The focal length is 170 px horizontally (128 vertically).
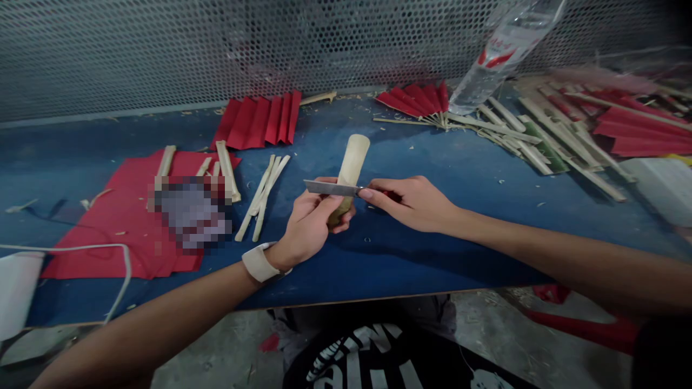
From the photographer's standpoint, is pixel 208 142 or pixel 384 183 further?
pixel 208 142

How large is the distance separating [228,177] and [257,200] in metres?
0.095

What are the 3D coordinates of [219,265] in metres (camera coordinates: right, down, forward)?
(-0.189, 0.140, 0.259)

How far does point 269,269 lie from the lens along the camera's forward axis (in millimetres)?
191

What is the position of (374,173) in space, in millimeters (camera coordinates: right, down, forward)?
(60, -59, 317)

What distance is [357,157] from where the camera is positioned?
7.17 inches

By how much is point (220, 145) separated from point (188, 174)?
0.334ft

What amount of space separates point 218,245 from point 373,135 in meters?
0.399

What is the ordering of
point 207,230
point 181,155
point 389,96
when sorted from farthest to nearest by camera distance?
point 389,96
point 181,155
point 207,230

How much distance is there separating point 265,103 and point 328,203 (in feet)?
1.467

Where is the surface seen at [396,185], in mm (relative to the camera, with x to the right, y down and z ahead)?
(65, -18, 203)

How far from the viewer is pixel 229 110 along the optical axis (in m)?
0.412

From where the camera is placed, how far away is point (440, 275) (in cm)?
23.4

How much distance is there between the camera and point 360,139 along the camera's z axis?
0.171 meters

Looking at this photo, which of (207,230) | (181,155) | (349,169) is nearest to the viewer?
(349,169)

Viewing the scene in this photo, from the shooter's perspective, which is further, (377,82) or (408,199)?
(377,82)

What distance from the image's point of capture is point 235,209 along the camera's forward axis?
0.303m

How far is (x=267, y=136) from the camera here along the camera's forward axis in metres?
0.376

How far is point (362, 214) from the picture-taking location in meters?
0.280

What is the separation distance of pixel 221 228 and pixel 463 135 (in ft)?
1.712

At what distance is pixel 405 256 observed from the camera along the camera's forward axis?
0.244 meters

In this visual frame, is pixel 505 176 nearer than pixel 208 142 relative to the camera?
Yes

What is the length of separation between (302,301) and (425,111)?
0.533m
